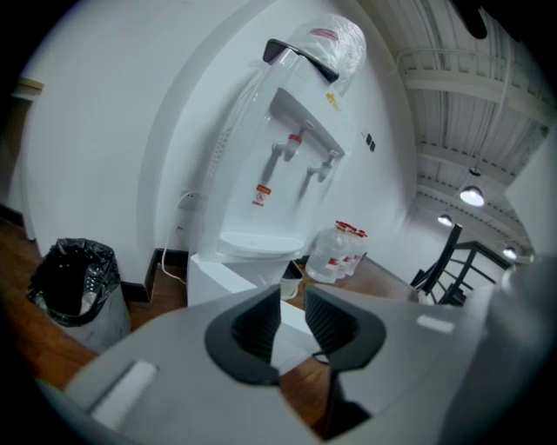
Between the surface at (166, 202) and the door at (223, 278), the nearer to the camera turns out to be the door at (223, 278).
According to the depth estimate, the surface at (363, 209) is 136.4 centimetres from the camera.
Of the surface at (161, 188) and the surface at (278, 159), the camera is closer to the surface at (278, 159).
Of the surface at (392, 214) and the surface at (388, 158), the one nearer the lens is the surface at (388, 158).
